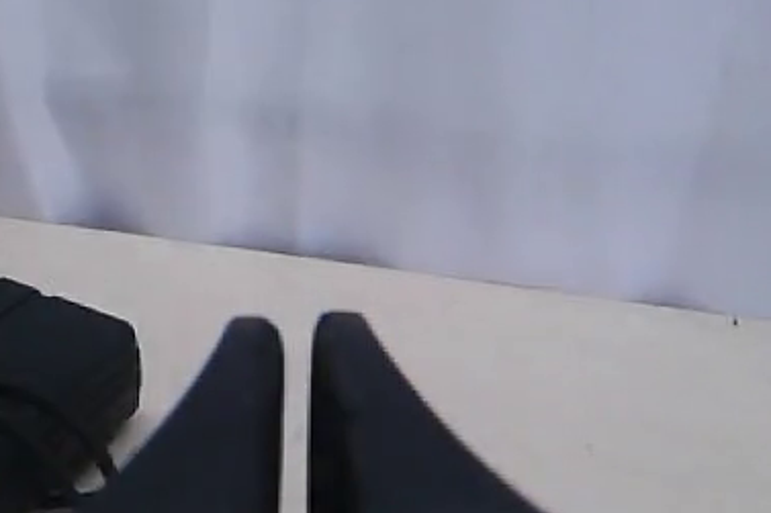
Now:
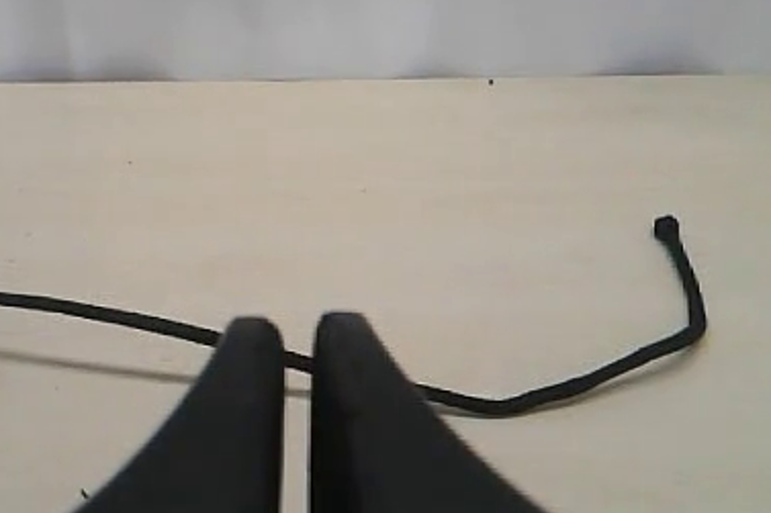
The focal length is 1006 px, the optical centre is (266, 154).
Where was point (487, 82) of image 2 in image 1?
[732, 322]
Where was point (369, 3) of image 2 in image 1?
[609, 222]
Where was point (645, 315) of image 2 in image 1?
out of view
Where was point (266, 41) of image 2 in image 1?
[495, 244]
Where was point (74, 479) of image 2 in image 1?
out of view
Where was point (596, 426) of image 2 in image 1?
out of view
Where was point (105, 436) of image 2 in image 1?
out of view
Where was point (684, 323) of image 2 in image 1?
out of view
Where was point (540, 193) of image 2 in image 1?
out of view
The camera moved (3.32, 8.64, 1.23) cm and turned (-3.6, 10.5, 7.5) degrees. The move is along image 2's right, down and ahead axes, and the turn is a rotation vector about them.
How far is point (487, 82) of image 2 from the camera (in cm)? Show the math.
In image 1: (732, 322)
Lens distortion: small
With the camera's turn undone = (732, 322) rotated by (3.6, -10.5, -7.5) degrees = (534, 203)
Disparity in y = 203 − 82 = 121 px
Pixels from centre = 203 − 154 = 49 px
Depth = (focal length × move down − pixels from centre × move ahead) ÷ disparity = (1006 × 8.64 − 49 × 1.23) ÷ 121 = (8691.84 − 60.27) ÷ 121 = 8631.57 ÷ 121 = 71.3 cm
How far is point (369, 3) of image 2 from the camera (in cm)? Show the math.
In image 1: (609, 222)
Lens distortion: small
With the camera's turn undone = (609, 222) rotated by (3.6, -10.5, -7.5) degrees = (415, 126)
Disparity in y = 126 − 3 = 123 px
Pixels from centre = 126 − 154 = -28 px
Depth = (focal length × move down − pixels from centre × move ahead) ÷ disparity = (1006 × 8.64 − (-28) × 1.23) ÷ 123 = (8691.84 − (-34.44)) ÷ 123 = 8726.28 ÷ 123 = 70.9 cm
